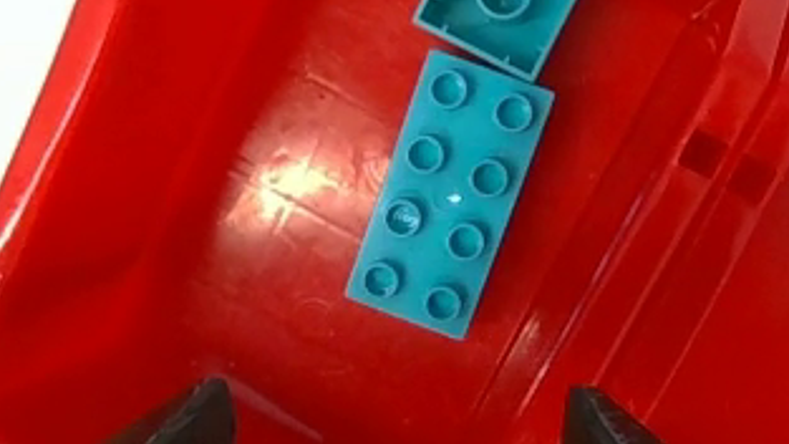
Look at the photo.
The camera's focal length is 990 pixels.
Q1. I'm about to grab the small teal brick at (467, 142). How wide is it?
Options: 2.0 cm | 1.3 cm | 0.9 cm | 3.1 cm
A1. 3.1 cm

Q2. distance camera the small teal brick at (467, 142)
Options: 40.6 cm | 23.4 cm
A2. 23.4 cm

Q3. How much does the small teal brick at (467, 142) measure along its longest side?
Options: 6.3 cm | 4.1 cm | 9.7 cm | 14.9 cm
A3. 6.3 cm

